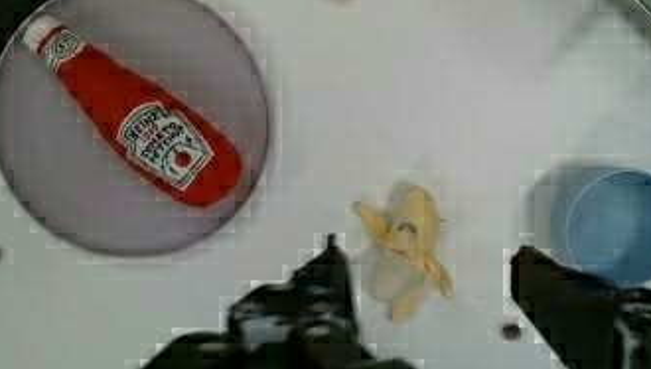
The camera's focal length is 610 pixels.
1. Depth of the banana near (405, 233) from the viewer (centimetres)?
56 centimetres.
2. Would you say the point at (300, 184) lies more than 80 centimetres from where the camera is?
No.
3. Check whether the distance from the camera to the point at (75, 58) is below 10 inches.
No.
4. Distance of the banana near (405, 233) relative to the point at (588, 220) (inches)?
7 inches.
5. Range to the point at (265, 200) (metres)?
0.56 metres.
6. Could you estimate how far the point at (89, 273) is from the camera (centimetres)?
56 centimetres.
